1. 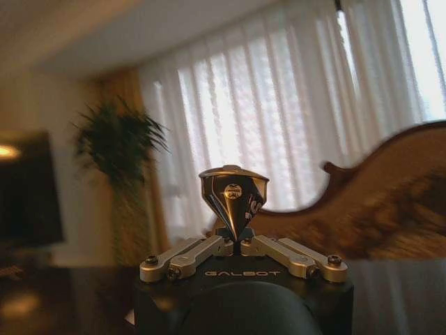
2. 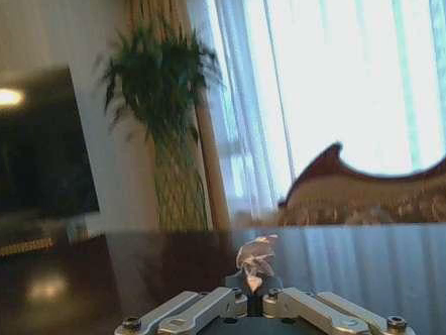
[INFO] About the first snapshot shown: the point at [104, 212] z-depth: 2.87 metres
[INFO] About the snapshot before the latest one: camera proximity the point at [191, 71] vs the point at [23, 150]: The point at [23, 150]
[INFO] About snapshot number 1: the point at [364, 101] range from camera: 2.04 metres
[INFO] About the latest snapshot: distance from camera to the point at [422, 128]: 2.18 metres
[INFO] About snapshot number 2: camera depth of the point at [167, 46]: 2.16 metres
